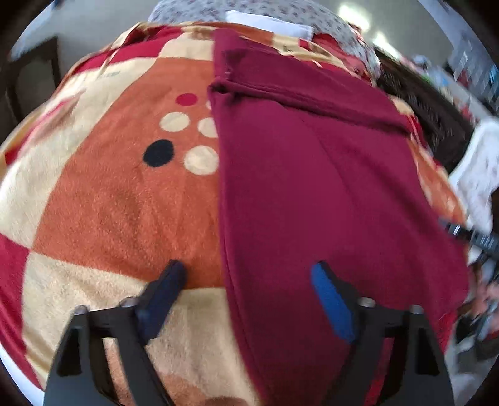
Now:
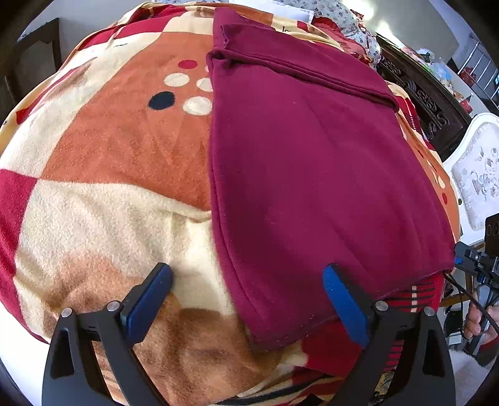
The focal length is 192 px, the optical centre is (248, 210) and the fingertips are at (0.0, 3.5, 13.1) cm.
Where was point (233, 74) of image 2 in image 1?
[238, 112]
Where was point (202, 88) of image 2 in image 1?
[204, 133]
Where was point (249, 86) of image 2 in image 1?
[257, 127]
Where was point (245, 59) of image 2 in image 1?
[250, 92]
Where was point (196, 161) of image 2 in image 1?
[205, 243]
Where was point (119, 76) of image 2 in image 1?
[110, 116]
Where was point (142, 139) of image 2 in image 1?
[140, 212]
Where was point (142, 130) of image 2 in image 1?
[138, 197]
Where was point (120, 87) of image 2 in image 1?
[111, 133]
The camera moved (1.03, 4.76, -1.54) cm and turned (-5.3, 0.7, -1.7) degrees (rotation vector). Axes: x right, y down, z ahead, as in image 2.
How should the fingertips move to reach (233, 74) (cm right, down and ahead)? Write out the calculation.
Same point in image 1: (238, 112)
Lens distortion: too large to triangulate
Estimated depth ≈ 19.9 cm
Right of the camera ≈ -1.9 cm
Down from the camera ≈ -17.2 cm
From the fingertips = (right, down, depth) - fingertips = (-1.9, -17.2, 19.9) - (0.0, 3.5, 13.1) = (-1.9, -20.7, 6.8) cm
Between the fingers? no
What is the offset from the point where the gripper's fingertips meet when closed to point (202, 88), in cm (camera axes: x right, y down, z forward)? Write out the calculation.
Same point in image 1: (204, 133)
Lens distortion: too large to triangulate
Estimated depth ≈ 18.7 cm
Right of the camera ≈ -5.4 cm
Down from the camera ≈ -14.3 cm
From the fingertips = (right, down, depth) - fingertips = (-5.4, -14.3, 18.7) - (0.0, 3.5, 13.1) = (-5.4, -17.8, 5.6) cm
Between the fingers? no
